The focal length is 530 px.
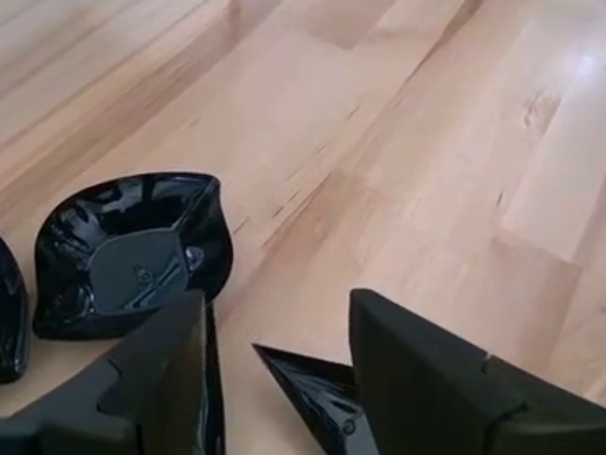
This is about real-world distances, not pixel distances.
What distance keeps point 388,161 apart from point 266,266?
10.8 cm

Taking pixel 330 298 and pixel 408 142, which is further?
pixel 408 142

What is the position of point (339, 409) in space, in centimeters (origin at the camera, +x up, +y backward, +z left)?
(-7.5, -22.3, -1.4)

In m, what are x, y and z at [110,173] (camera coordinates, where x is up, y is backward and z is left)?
(0.031, -0.296, 0.111)

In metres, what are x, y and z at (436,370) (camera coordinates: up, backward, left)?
(-0.019, -0.072, -0.017)

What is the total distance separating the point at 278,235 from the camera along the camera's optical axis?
0.944 feet

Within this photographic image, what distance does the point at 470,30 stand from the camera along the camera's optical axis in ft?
1.409

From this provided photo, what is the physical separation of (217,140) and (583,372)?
227 millimetres

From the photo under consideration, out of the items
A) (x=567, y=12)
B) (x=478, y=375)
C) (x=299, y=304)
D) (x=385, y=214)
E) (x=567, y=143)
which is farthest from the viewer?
(x=567, y=12)

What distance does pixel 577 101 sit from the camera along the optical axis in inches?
15.52

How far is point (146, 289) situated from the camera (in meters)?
0.252

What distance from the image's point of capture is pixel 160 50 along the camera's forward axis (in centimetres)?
36.6

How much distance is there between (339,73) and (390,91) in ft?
0.122

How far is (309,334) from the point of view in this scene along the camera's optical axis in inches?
10.14

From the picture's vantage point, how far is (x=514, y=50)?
42.0 centimetres

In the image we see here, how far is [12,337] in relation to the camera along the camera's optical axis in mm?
211

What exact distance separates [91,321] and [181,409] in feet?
0.544

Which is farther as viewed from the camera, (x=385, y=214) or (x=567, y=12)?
(x=567, y=12)

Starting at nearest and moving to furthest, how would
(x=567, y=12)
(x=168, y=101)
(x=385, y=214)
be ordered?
(x=385, y=214)
(x=168, y=101)
(x=567, y=12)

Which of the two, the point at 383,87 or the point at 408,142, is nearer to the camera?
the point at 408,142

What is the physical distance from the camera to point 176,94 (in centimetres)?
34.1

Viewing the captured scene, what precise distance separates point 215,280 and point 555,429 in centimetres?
20.0

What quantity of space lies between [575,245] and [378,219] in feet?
0.360
